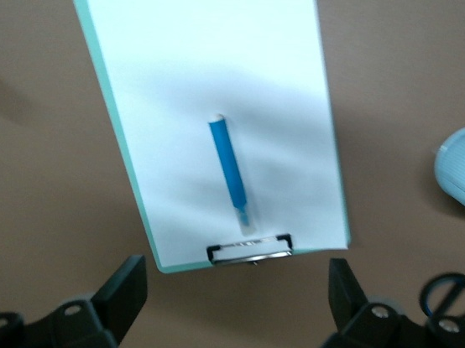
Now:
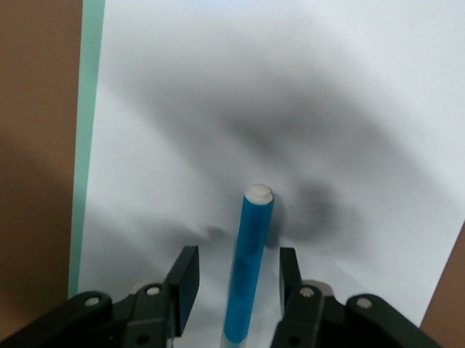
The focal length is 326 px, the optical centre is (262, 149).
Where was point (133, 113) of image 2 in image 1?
[138, 105]
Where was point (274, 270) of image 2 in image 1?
[245, 158]
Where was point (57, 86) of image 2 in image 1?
[96, 108]
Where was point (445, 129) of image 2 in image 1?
[290, 42]
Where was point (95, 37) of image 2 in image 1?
[105, 75]
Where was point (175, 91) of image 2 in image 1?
[154, 84]
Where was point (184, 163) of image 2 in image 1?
[173, 119]
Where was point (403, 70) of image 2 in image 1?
[255, 23]
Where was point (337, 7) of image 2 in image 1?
[210, 8]
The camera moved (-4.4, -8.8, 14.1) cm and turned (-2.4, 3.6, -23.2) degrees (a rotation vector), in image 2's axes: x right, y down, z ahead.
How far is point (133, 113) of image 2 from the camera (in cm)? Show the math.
In image 1: (138, 105)
Lens distortion: small
With the camera's turn undone = (138, 105) rotated by (2.4, -3.6, 23.2) degrees = (145, 39)
Disparity in y = 39 − 113 = -74 px
Pixels from centre = 39 − 149 = -110 px
Depth = (focal length × move down − pixels from centre × move ahead) ÷ disparity = (326 × (-8.8) − (-110) × 14.1) ÷ (-74) = (-2868.8 − (-1551)) ÷ (-74) = -1317.8 ÷ (-74) = 17.8 cm
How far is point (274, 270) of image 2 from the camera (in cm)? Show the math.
In image 1: (245, 158)
Lens distortion: small
With the camera's turn undone = (245, 158) rotated by (2.4, -3.6, 23.2) degrees = (225, 133)
Disparity in y = 133 − 270 = -137 px
Pixels from centre = 133 − 149 = -16 px
Depth = (focal length × move down − pixels from centre × move ahead) ÷ disparity = (326 × (-8.8) − (-16) × 14.1) ÷ (-137) = (-2868.8 − (-225.6)) ÷ (-137) = -2643.2 ÷ (-137) = 19.3 cm
